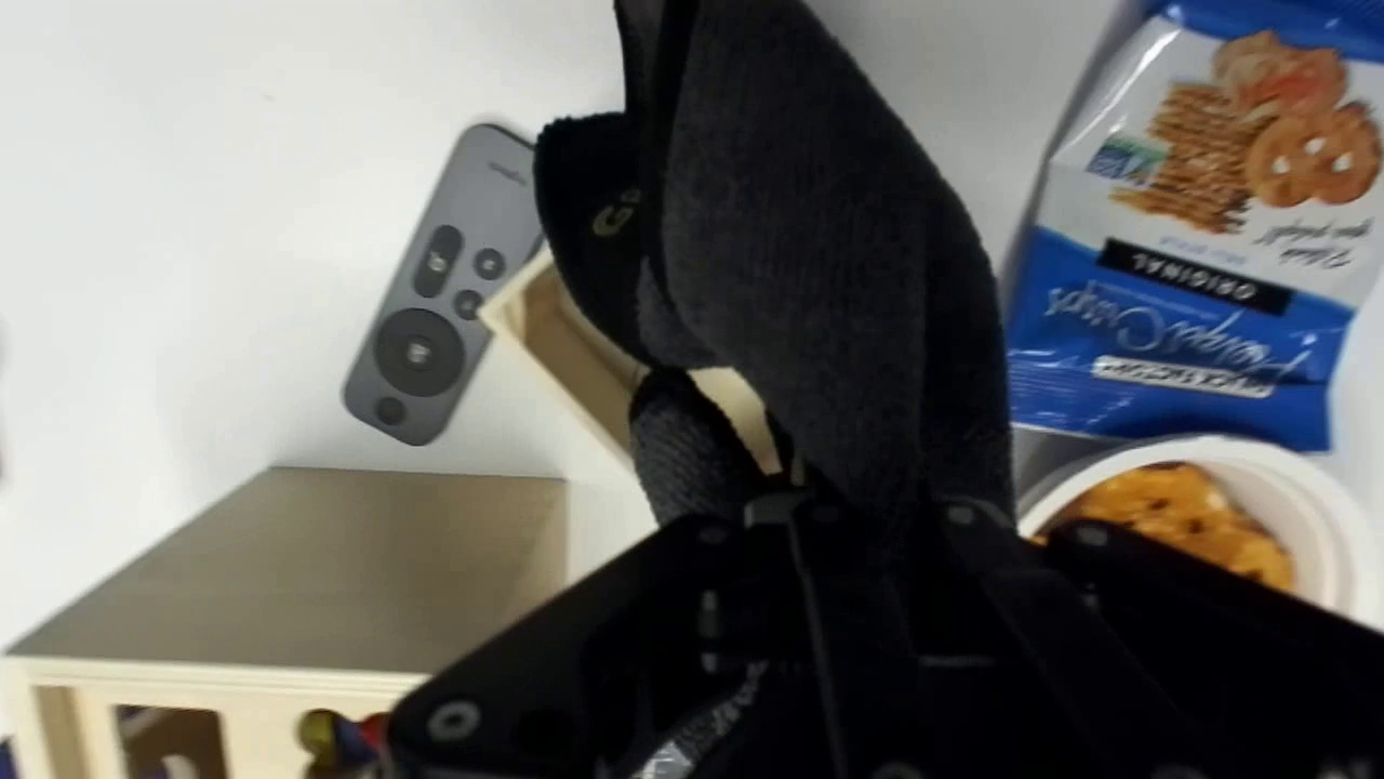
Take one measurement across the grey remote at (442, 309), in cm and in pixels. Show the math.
Actual size ≈ 13.9 cm
Endpoints: (384, 431), (523, 141)
Size in pixels = √((523 - 384)² + (431 - 141)²) = 322 px
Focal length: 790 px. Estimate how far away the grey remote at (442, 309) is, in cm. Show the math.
Distance from the camera = focal length × actual size / size in pixels = 790 × 13.9 / 322 = 34.1 cm
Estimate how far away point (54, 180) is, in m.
0.327
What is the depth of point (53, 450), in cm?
36.4
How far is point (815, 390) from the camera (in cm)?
13.6
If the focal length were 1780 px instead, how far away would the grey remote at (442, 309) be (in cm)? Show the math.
Distance from the camera = focal length × actual size / size in pixels = 1780 × 13.9 / 322 = 76.8 cm
